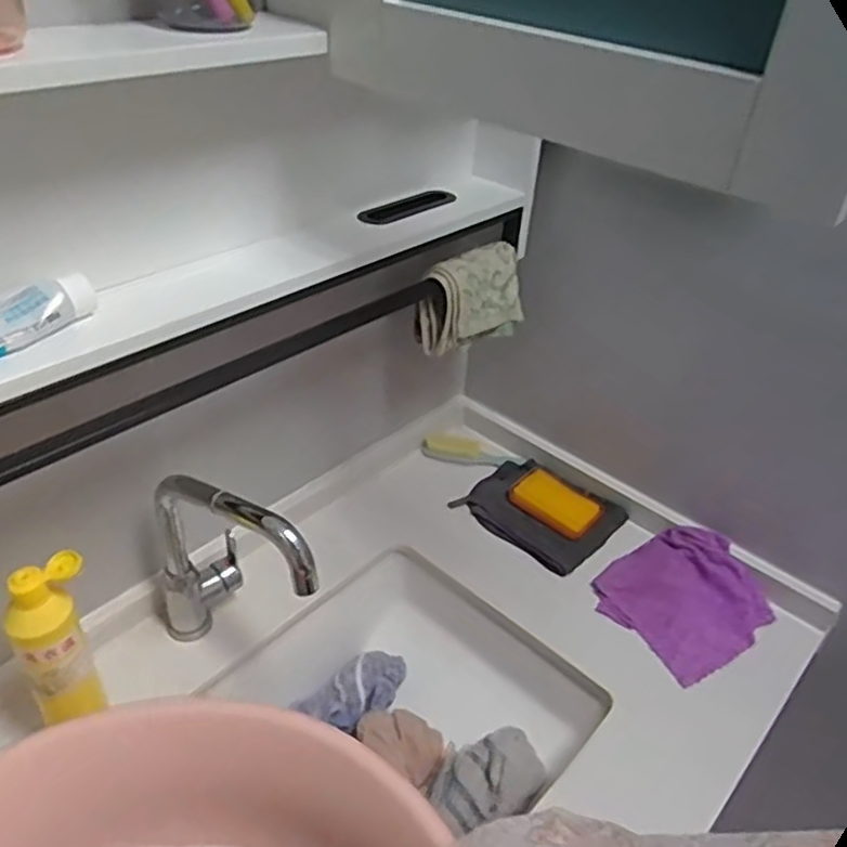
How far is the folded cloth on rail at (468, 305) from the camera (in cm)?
88.4
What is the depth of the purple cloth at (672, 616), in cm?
88.4
